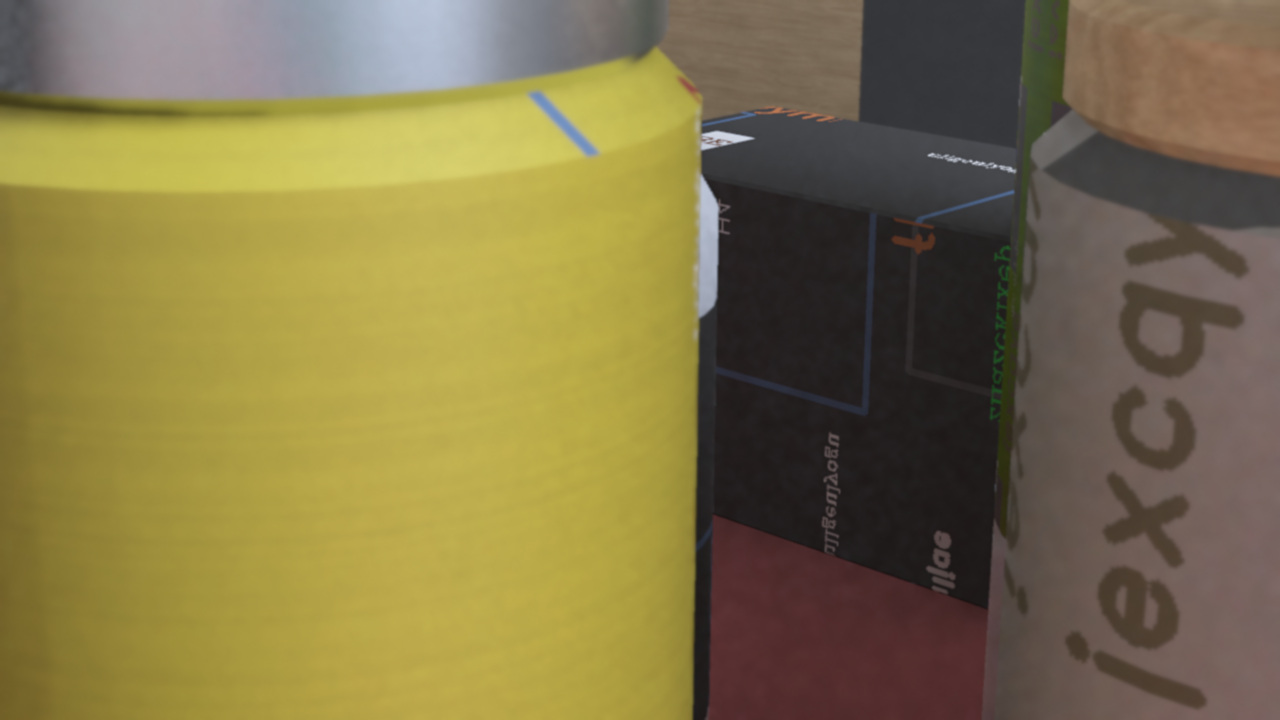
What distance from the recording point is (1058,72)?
0.309m

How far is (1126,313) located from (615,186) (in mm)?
64

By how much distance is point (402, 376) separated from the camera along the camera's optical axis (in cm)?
18.0

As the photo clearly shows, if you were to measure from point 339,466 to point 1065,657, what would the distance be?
99mm

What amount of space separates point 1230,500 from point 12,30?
12.9 cm

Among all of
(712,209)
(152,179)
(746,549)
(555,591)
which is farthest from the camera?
(746,549)

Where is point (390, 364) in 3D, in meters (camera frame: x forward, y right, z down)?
(0.180, -0.021, 0.000)

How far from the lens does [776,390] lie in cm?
43.4

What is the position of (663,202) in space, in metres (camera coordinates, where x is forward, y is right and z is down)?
(0.199, 0.002, -0.015)

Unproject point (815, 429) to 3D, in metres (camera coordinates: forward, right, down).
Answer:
(0.429, 0.036, 0.014)

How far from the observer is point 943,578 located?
0.414 m

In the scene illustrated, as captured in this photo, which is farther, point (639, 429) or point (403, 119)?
point (639, 429)

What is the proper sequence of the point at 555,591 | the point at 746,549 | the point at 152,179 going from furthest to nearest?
1. the point at 746,549
2. the point at 555,591
3. the point at 152,179

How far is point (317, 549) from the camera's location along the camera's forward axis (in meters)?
0.183

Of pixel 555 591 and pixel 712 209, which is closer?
pixel 555 591

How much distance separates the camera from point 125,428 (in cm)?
17.8

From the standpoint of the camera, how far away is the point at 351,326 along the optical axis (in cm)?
17.8

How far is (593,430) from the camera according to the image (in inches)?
7.66

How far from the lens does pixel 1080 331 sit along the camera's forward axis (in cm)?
23.0

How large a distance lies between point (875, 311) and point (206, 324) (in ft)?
0.821

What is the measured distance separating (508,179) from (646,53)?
0.097 feet
